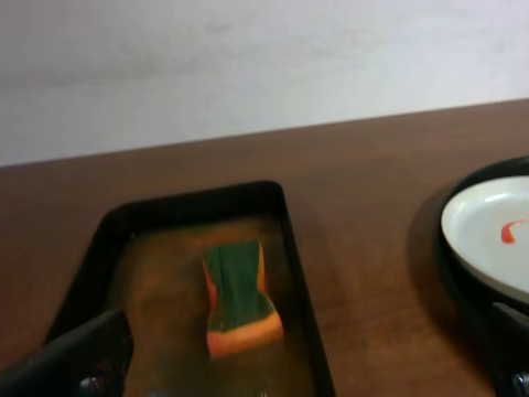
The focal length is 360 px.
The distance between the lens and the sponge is 0.26 meters.
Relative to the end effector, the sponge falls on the left.
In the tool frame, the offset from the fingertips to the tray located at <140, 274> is 0.16 meters left, 0.14 meters down and 0.21 meters forward.
